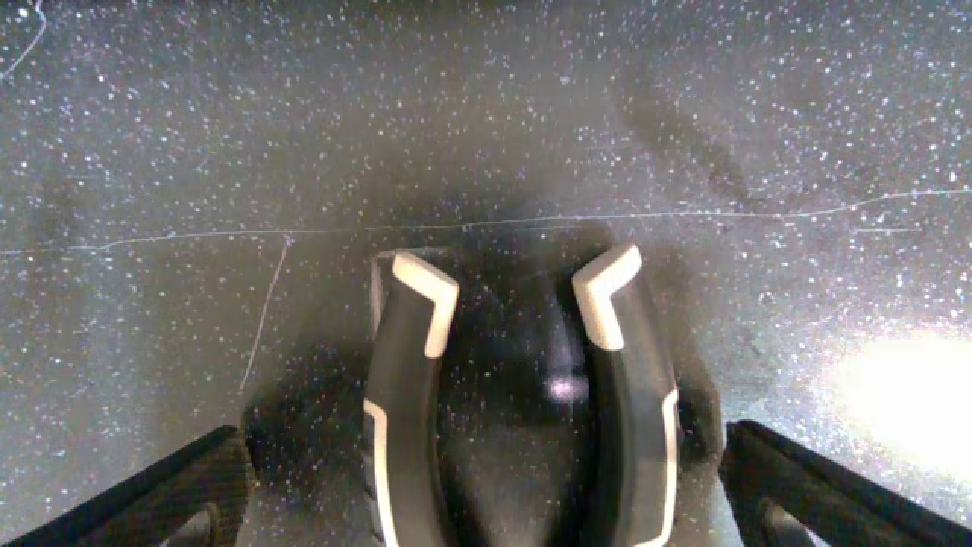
Give the along-axis distance from the fingertip plane to the thin scratch seen at 710,213. Answer in centimeters. Along where the gripper points, the separation between its tips and the thin scratch seen at 710,213 is 2.5 centimeters.
Where does the thin scratch seen at 710,213 sit laterally compared with the fingertips? Answer in centimeters. Lining my fingers up with the thin scratch seen at 710,213 takes a sideways move of 4.5 centimeters to the right.
How far vertically does the pliers seen at 398,379 sit from the gripper's forward line, in the gripper's own frame? Answer in centimeters. In the gripper frame, the vertical correction needed to align with the pliers seen at 398,379 is 2.3 centimeters up.
how much left or right till im lined up with the pliers seen at 398,379
Answer in centimeters. The left-right offset of the pliers seen at 398,379 with respect to the end effector is 1.3 centimeters to the left.
